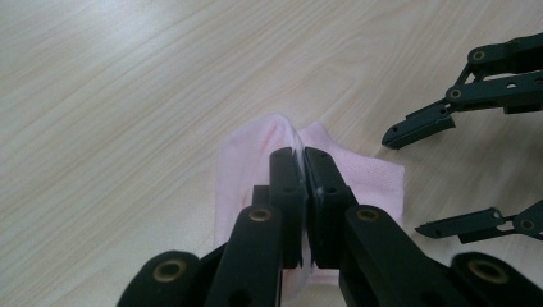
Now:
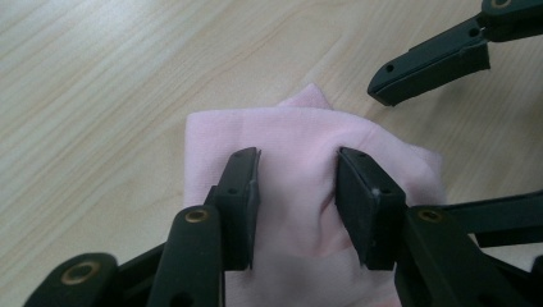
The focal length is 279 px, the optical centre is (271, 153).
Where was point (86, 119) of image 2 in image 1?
[176, 126]
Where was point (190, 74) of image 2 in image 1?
[248, 102]
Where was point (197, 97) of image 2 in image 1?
[253, 118]
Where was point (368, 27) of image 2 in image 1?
[371, 80]
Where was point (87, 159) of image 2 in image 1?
[177, 153]
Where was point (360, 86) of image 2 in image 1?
[362, 122]
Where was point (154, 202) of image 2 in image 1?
[223, 186]
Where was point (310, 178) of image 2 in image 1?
hidden
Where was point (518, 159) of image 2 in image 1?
[465, 178]
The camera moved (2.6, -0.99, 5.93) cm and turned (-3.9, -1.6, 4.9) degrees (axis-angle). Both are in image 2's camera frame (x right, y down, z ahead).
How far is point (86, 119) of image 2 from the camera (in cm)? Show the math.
Same point in image 1: (176, 126)
Lens distortion: small
With the camera's turn undone = (176, 126) rotated by (3.9, 1.6, -4.9) degrees = (181, 115)
Parallax in x = 181 - 86 = 95 px
Pixels from centre = 181 - 271 = -90 px
Depth = (focal length * move right - pixels from centre * move ahead) / parallax = (279 * 2.6 - (-90) * 5.93) / 95 = (725.4 - (-533.7)) / 95 = 1259.1 / 95 = 13.3 cm
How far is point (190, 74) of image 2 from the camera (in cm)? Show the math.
Same point in image 1: (248, 102)
Lens distortion: small
With the camera's turn undone = (248, 102) rotated by (3.9, 1.6, -4.9) degrees = (250, 84)
Parallax in x = 250 - 190 = 60 px
Pixels from centre = 250 - 271 = -21 px
Depth = (focal length * move right - pixels from centre * move ahead) / parallax = (279 * 2.6 - (-21) * 5.93) / 60 = (725.4 - (-124.53)) / 60 = 849.93 / 60 = 14.2 cm
